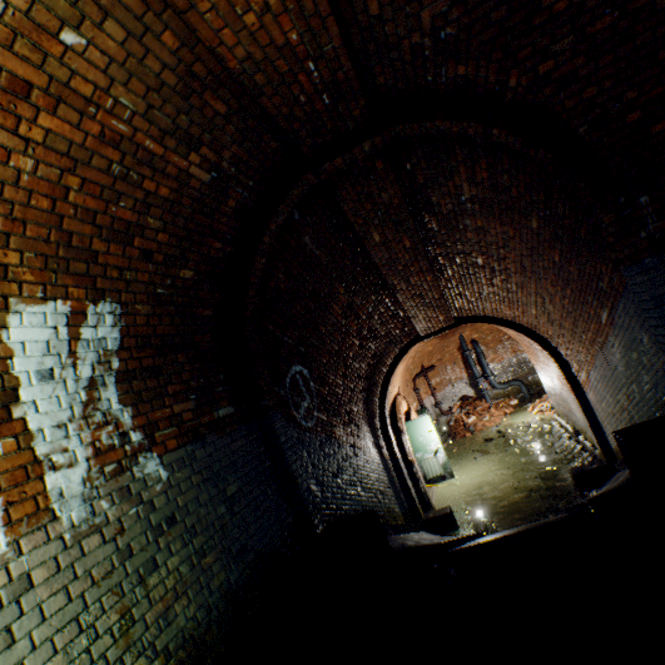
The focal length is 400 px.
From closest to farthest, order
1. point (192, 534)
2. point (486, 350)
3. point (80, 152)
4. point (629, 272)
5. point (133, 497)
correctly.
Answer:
point (80, 152) < point (133, 497) < point (192, 534) < point (629, 272) < point (486, 350)

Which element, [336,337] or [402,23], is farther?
[336,337]

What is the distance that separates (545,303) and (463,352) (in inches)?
412

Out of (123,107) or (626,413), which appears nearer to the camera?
(123,107)

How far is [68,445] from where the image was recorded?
8.81 ft

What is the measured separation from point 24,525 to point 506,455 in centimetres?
1284

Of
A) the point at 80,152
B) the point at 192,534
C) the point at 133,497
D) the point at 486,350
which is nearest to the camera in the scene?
the point at 80,152

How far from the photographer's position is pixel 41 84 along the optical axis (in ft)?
7.68

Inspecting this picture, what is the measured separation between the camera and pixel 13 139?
235cm

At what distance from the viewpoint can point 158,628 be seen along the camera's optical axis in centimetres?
273

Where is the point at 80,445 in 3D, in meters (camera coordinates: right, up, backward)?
(-1.68, -0.77, -2.76)

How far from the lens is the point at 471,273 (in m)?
7.32

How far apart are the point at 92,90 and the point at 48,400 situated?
6.40 ft

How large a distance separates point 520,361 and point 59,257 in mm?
18334

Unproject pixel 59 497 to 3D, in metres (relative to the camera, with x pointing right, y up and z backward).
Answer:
(-1.66, -1.02, -2.51)

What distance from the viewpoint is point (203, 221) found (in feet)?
13.4

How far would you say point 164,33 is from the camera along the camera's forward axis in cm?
262

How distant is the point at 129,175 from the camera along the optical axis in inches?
123

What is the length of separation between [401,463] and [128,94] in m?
8.73

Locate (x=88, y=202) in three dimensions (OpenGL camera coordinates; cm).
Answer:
(-169, 90, -290)

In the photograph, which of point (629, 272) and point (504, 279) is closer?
point (629, 272)

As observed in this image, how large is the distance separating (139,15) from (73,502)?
298cm

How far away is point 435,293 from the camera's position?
7759mm
